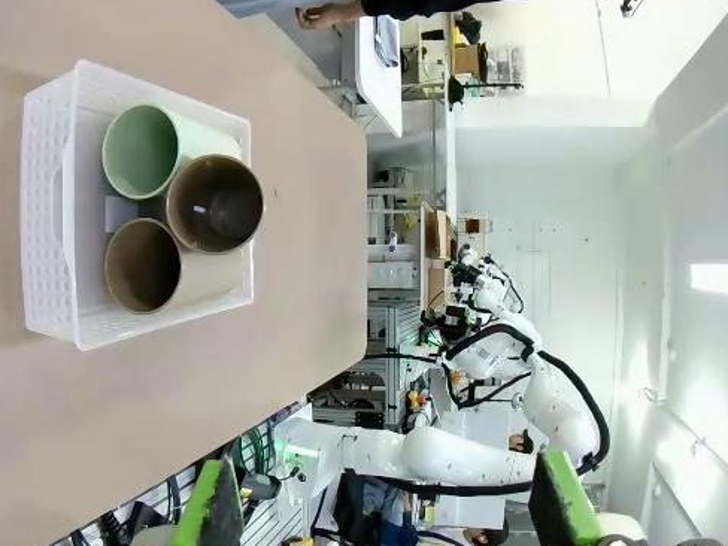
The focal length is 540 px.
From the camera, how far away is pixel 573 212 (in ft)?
14.942

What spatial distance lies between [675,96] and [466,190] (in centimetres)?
202.4

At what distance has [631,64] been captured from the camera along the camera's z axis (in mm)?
3806

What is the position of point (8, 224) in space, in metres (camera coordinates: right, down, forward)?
(-0.278, -0.041, 0.358)

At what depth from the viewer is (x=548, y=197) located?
459.2 centimetres

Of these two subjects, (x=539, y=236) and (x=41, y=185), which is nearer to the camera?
(x=41, y=185)

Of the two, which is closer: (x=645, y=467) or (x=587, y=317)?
(x=645, y=467)

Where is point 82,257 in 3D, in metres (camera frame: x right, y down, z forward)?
(-0.253, -0.017, 0.442)

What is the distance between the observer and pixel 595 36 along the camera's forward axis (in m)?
3.914

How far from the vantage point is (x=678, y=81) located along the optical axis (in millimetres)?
3250

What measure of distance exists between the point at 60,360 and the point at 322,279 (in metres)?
0.670

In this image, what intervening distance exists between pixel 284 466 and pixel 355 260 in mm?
508

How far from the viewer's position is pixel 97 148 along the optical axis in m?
0.456

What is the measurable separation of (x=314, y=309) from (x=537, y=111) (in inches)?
148.76

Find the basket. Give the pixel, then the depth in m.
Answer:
[51, 221], 0.376 m

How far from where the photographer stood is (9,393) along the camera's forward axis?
0.353m

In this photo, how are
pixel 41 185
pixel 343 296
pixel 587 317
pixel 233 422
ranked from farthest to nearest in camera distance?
pixel 587 317 → pixel 343 296 → pixel 233 422 → pixel 41 185

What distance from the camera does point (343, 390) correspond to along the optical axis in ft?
10.008
